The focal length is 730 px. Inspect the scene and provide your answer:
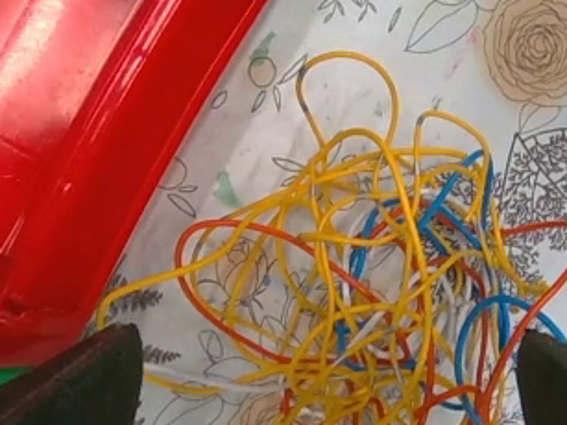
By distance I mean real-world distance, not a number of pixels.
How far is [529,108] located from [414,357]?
8.7 cm

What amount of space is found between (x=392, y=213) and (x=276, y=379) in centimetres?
6.3

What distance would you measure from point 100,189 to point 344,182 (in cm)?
8.0

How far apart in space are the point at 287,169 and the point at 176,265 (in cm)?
4.3

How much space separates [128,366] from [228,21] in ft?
0.270

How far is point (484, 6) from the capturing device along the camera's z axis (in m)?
0.220

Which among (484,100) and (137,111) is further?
(484,100)

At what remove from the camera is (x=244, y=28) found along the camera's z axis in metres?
0.177

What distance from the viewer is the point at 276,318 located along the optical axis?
223 millimetres

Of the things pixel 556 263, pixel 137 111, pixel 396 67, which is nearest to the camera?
pixel 137 111

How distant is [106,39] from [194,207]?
51 millimetres

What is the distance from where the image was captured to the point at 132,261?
21.3 centimetres

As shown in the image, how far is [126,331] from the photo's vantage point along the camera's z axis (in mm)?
145

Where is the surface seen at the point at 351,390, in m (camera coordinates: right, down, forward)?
(0.022, 0.056, 0.224)

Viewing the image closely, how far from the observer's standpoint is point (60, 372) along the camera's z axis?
0.115 m

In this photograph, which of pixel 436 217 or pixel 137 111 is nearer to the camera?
pixel 137 111

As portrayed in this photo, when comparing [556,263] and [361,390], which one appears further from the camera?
[556,263]

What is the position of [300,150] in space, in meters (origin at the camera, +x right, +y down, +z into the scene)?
(0.005, -0.018, 0.217)

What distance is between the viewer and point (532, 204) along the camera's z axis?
9.19 inches

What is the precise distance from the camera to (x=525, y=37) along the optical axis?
0.734 ft

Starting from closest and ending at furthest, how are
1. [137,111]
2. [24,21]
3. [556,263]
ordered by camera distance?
[137,111] → [24,21] → [556,263]

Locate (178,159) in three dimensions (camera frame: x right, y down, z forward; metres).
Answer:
(-0.030, -0.015, 0.210)

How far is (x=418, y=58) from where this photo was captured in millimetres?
219
